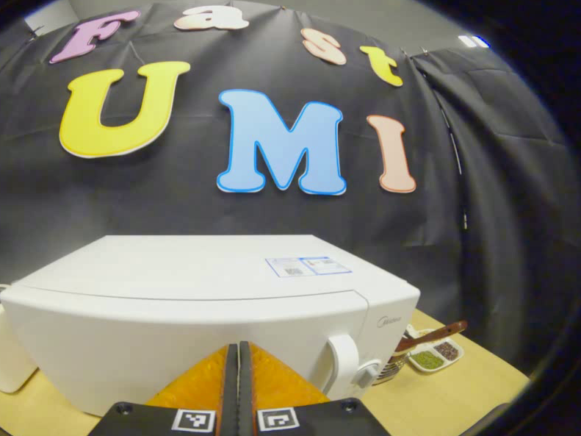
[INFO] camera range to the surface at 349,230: 0.660 meters
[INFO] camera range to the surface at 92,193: 0.389 meters
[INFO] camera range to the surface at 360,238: 0.672 meters
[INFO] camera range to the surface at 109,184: 0.408 meters
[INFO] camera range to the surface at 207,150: 0.510 meters
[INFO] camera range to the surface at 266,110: 0.566 meters
